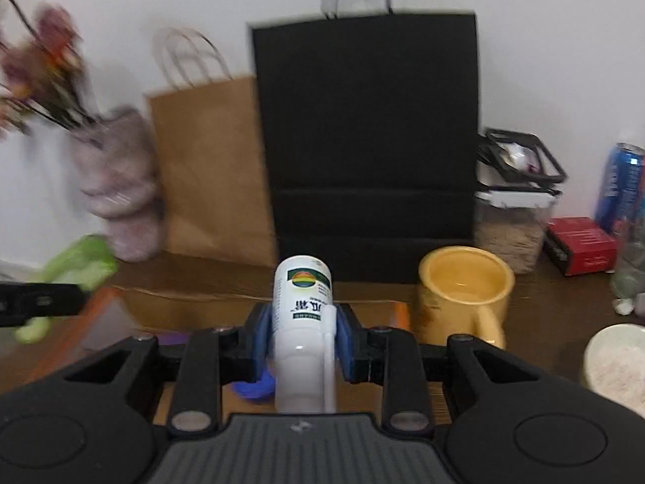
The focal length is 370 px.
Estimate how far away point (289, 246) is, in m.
0.486
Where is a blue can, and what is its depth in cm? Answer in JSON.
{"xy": [621, 184], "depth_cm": 38.3}
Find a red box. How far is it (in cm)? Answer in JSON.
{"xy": [581, 244], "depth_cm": 40.2}
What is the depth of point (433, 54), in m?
0.330
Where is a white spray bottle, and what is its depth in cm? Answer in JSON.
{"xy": [302, 329], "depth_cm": 12.3}
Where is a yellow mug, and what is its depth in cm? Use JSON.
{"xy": [466, 289], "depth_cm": 37.4}
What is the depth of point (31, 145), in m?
0.677
